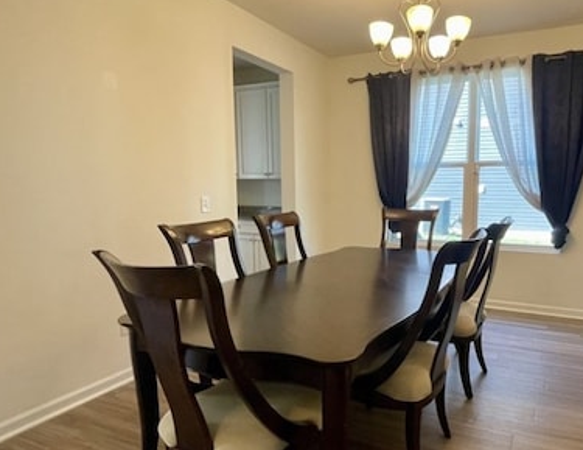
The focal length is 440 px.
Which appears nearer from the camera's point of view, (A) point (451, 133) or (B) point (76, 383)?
(B) point (76, 383)

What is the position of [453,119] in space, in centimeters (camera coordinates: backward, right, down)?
(-410, 160, -103)

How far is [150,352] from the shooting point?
1.29 m

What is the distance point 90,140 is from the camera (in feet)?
8.73

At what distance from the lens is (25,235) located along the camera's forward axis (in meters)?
2.39

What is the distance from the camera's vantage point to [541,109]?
140 inches

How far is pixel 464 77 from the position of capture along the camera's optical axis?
4019 mm

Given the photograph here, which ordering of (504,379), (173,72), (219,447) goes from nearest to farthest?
1. (219,447)
2. (504,379)
3. (173,72)

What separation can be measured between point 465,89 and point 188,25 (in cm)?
252

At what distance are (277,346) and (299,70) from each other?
11.8ft

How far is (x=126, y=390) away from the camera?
2791 mm

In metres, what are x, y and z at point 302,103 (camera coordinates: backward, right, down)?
(-4.44, 0.14, -1.21)

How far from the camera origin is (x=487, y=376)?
2.60 m

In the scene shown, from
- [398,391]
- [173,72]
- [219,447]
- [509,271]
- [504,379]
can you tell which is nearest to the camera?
[219,447]

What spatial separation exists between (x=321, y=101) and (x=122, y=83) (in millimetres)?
2387

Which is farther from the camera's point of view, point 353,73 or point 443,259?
point 353,73

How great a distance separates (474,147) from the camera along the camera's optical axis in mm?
4055

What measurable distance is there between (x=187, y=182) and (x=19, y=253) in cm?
115

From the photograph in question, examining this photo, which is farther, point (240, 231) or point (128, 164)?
point (240, 231)

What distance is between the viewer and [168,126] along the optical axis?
10.2 feet

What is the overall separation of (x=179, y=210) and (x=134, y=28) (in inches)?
45.6

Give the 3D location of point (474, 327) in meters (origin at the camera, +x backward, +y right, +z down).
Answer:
(-2.28, 1.03, 0.57)

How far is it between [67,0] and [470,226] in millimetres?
3570
